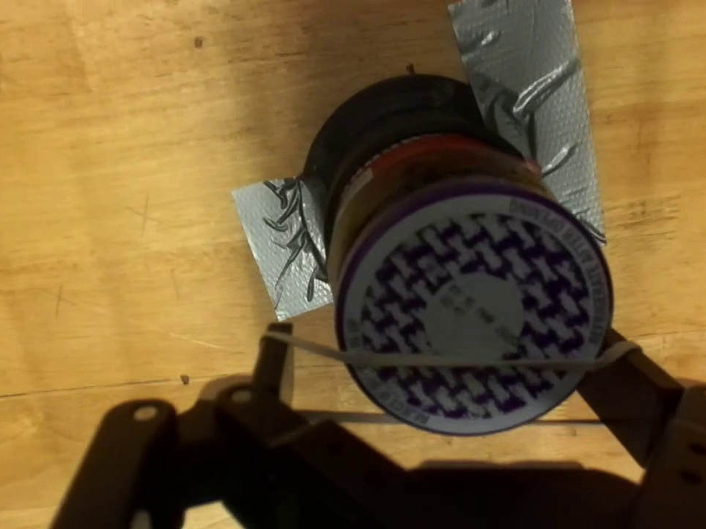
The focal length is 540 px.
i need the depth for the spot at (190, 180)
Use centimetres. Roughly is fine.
26 cm
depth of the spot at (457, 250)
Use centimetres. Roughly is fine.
13 cm
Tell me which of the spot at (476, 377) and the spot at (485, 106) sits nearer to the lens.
The spot at (476, 377)
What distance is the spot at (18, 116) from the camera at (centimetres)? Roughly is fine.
25 cm
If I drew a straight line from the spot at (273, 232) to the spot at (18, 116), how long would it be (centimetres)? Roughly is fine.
13 cm
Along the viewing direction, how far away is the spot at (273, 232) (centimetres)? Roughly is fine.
27 cm
